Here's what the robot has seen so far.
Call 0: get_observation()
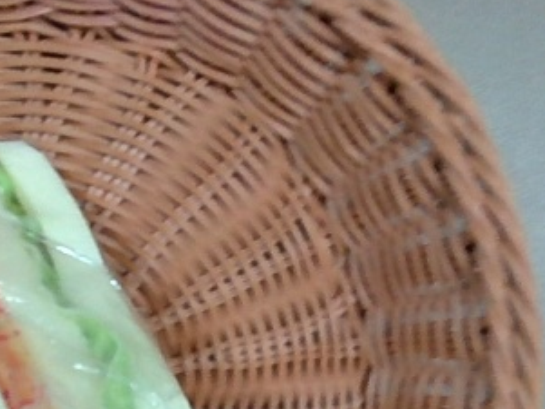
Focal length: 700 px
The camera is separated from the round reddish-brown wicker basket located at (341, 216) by 0.221 meters.
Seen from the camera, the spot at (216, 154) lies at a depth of 0.218 meters.
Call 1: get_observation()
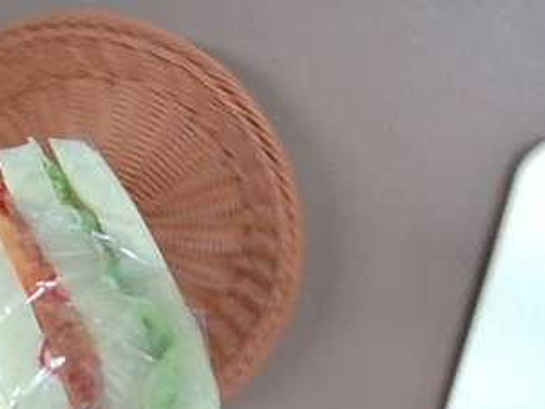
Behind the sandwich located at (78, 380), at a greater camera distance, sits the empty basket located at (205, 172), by 0.371 meters.
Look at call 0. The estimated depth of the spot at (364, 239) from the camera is 0.217 meters.
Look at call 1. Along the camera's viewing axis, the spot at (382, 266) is 0.528 meters out.
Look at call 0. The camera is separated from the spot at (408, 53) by 0.186 meters.
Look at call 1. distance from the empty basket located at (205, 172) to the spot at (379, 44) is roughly 0.145 meters
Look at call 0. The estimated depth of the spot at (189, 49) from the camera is 0.211 meters.
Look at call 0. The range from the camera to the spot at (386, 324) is 0.219 meters.
